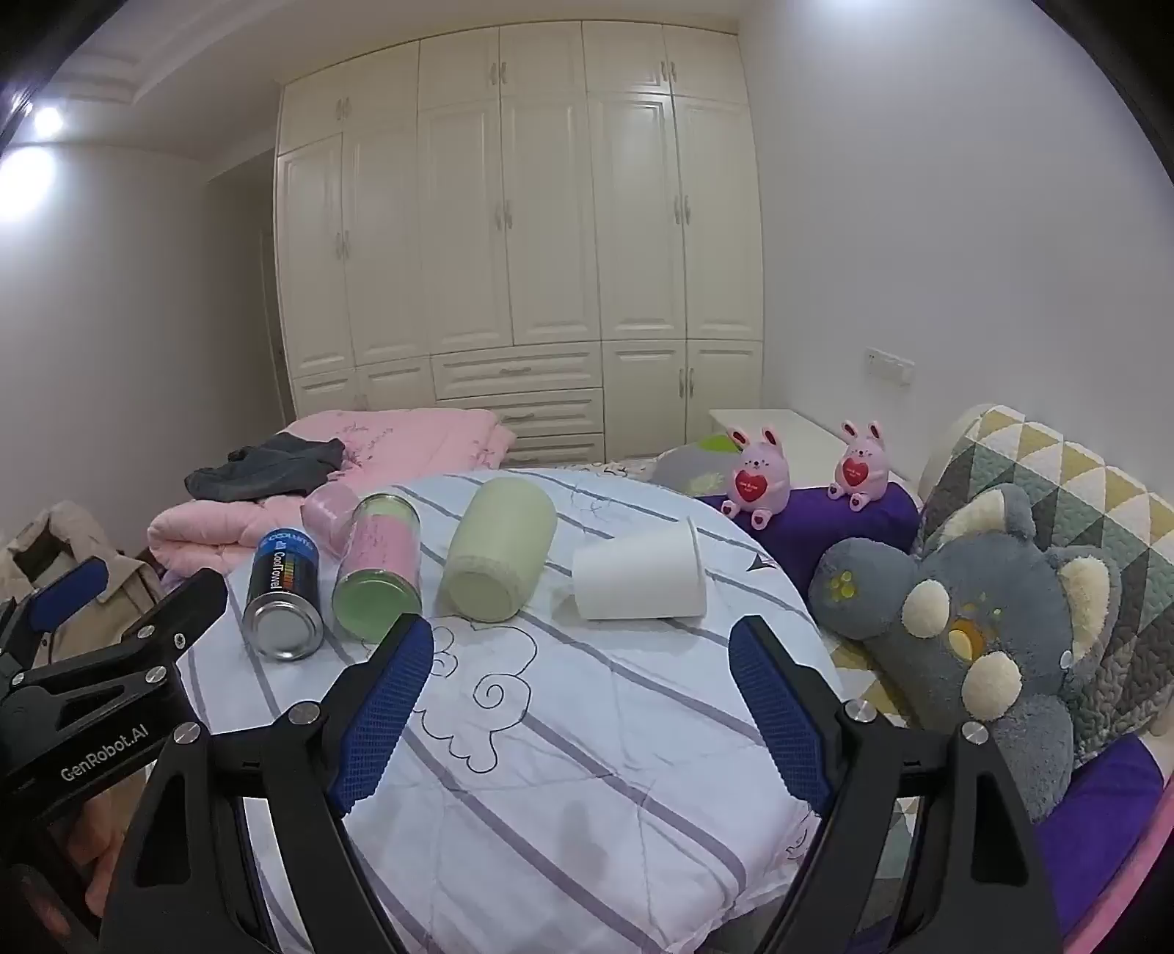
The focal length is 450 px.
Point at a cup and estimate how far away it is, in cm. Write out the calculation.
Pixel: (650, 574)
Edges: (573, 591), (702, 566)
Apparent size = √((702 − 573)² + (591 − 566)²) = 131 px
Actual size ≈ 8.6 cm
Distance = focal length × actual size / apparent size = 450 × 8.6 / 131 = 29.5 cm
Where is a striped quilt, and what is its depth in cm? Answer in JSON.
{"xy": [580, 787], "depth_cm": 19.6}
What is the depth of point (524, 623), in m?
0.320
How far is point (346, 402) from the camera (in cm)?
199.5
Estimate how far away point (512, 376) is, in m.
1.997
